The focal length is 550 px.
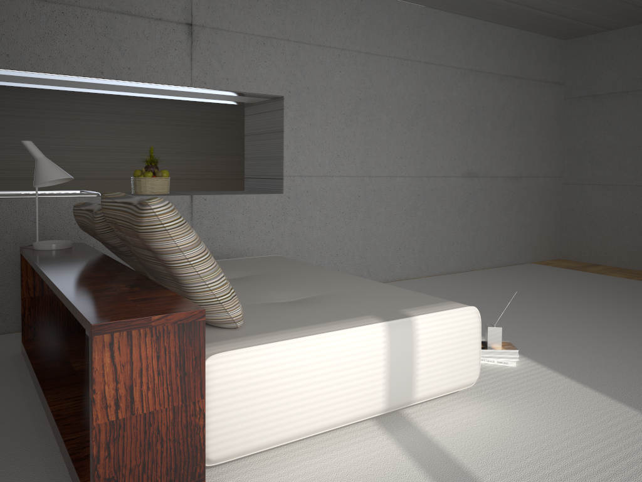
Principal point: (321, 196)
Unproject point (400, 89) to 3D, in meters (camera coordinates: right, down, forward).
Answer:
(0.89, -1.20, 6.22)

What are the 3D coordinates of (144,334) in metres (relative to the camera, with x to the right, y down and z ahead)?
(-0.62, 0.48, 1.93)

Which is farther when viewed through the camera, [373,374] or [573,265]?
[573,265]

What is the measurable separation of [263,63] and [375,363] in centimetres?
347

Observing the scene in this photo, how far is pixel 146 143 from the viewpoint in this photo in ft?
28.7

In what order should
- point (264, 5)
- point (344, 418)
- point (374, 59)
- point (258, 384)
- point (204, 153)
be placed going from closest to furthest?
point (258, 384) → point (344, 418) → point (264, 5) → point (374, 59) → point (204, 153)

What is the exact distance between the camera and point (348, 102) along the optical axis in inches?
230

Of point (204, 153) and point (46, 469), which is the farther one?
point (204, 153)

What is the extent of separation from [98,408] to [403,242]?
15.8ft

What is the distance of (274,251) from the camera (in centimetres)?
541

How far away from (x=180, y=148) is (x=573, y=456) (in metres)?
7.69

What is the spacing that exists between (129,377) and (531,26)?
22.6 feet

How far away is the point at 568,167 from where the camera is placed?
7931 millimetres

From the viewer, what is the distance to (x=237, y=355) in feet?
7.18

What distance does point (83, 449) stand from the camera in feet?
7.50

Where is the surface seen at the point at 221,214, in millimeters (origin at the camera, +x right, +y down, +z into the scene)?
(-917, 168, 5083)

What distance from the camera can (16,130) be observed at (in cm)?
773

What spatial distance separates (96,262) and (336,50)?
3523 millimetres

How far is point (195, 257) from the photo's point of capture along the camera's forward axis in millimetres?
2345

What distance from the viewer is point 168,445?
6.56ft

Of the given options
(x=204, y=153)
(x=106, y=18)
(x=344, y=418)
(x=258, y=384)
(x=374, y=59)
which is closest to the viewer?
(x=258, y=384)

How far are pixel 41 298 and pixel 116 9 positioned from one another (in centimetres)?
234

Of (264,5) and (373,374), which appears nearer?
(373,374)
